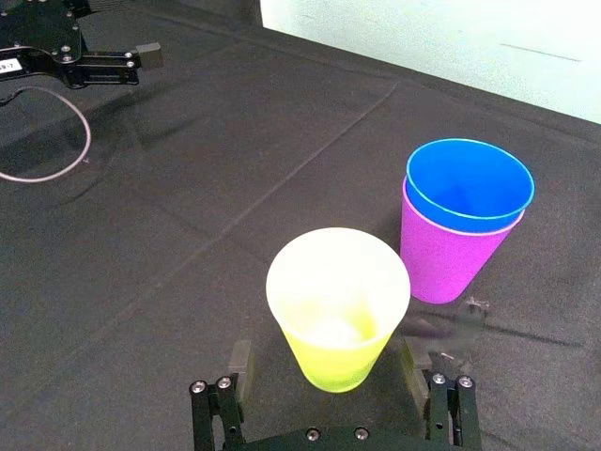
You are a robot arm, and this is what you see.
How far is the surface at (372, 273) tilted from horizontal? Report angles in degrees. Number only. 83
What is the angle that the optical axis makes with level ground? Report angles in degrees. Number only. 47
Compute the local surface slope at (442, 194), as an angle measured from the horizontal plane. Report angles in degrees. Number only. 81
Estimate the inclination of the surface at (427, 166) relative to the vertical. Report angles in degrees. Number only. 9
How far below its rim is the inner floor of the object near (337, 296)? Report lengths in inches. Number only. 2.8
